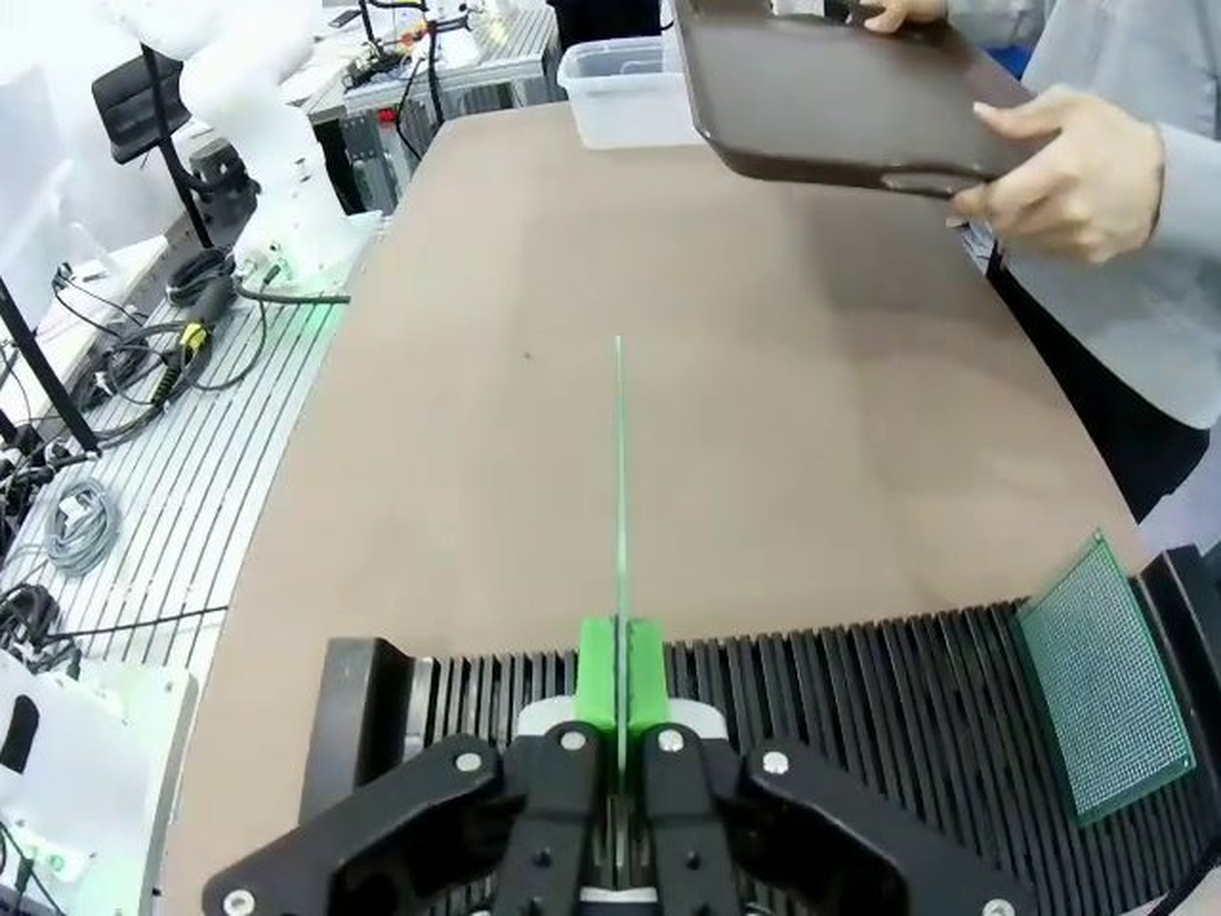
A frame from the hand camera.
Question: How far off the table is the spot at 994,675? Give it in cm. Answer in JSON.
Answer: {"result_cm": 1.7}

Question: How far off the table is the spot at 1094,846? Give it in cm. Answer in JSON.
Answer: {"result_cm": 2.0}

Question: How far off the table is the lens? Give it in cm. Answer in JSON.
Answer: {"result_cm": 32.0}

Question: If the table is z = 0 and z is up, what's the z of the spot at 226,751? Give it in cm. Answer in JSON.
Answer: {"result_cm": 0.0}

